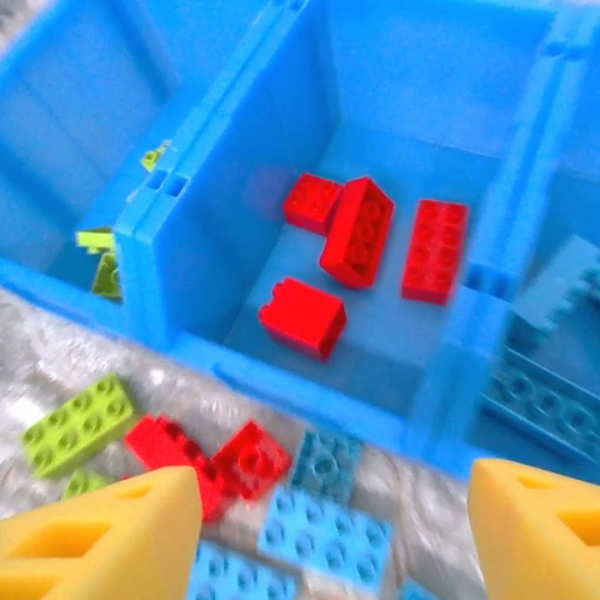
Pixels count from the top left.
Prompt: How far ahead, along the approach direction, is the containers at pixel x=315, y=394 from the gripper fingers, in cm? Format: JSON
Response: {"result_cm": 12.7}

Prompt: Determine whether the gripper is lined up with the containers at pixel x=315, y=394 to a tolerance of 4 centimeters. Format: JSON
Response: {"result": false}

